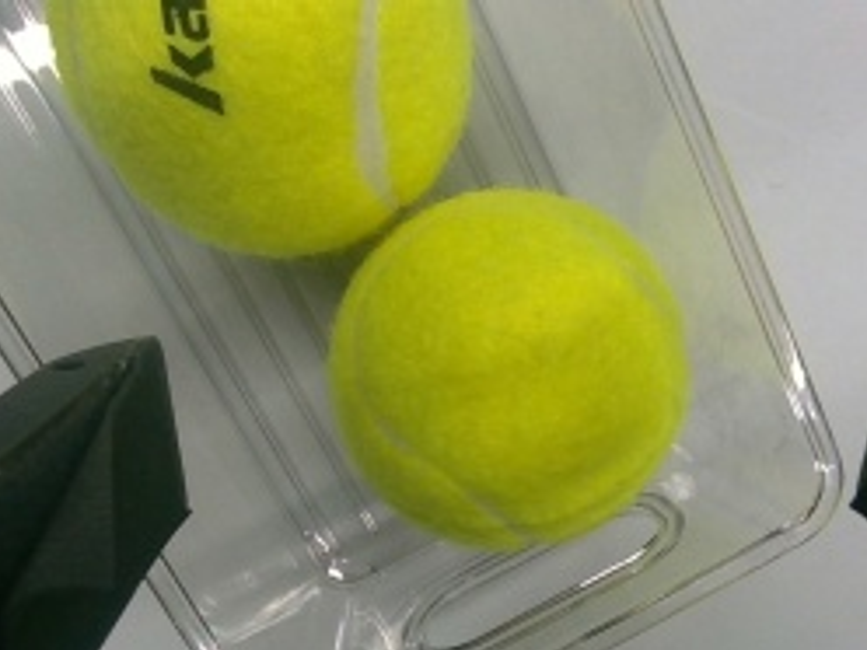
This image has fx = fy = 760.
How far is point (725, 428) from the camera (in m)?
0.193
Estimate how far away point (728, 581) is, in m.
0.201
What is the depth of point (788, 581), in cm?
20.4
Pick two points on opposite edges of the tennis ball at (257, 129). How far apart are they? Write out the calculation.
True size ~ 5.7 cm
Edges: (85, 129), (459, 129)
Size in the image = 459 - 85 = 374 px
